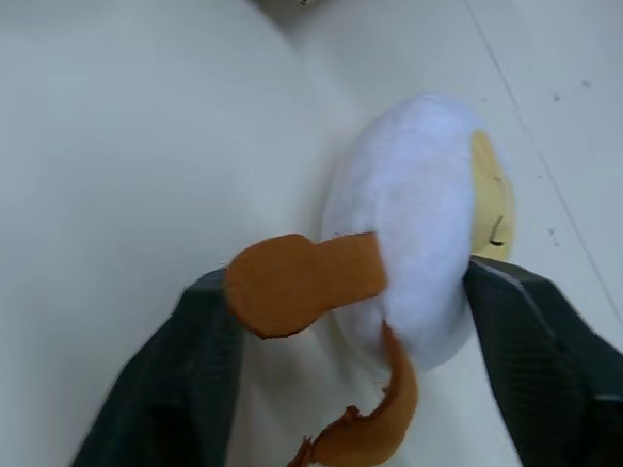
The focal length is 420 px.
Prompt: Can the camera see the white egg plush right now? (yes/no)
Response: yes

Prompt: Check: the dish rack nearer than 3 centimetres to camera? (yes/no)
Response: No dish rack in view, so I can't say.

